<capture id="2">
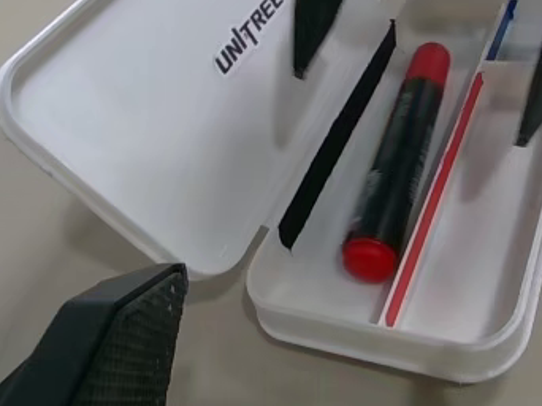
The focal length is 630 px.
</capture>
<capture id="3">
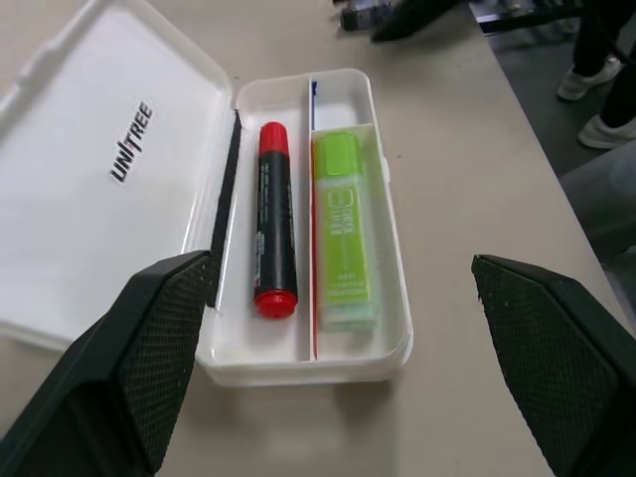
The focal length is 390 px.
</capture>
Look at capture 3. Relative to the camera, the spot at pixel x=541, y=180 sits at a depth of 20 cm.
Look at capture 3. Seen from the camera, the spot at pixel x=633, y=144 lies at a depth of 36 cm.
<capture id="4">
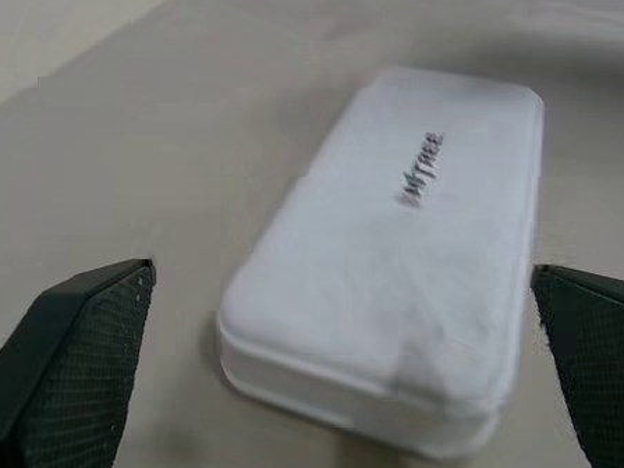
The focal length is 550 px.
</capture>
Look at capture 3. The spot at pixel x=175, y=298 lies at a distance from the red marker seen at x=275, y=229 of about 11 cm.
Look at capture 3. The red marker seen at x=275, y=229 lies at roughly 18 cm from the camera.
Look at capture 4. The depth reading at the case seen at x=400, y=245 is 18 cm.
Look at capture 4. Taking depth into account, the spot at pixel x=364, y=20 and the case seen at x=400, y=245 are 25 cm apart.
